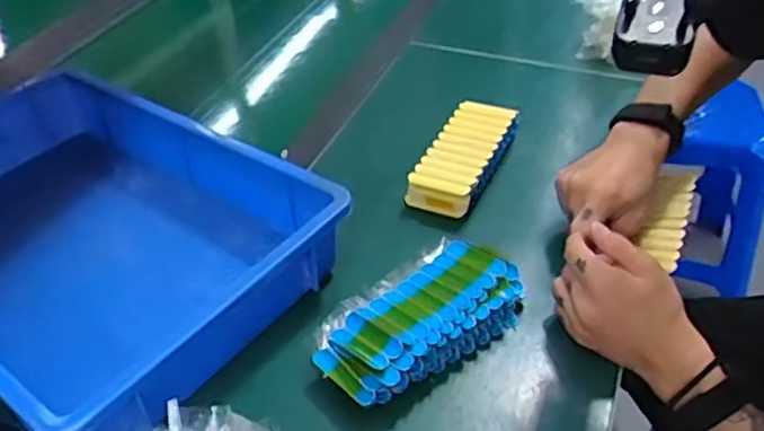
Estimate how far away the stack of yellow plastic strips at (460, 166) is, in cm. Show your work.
Edge pixels: (494, 105), (428, 212)
True size ≈ 13.1 cm
Size in pixels = √((494 - 428)² + (212 - 105)²) = 126 px
Focal length ≈ 710 px
Distance from the camera = focal length × true size / size in pixels = 710 × 13.1 / 126 = 73.8 cm
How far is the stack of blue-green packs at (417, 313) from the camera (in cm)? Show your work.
Edge pixels: (325, 377), (511, 262)
True size ≈ 17.6 cm
Size in pixels = √((511 - 325)² + (377 - 262)²) = 219 px
Distance from the camera = focal length × true size / size in pixels = 710 × 17.6 / 219 = 57.1 cm
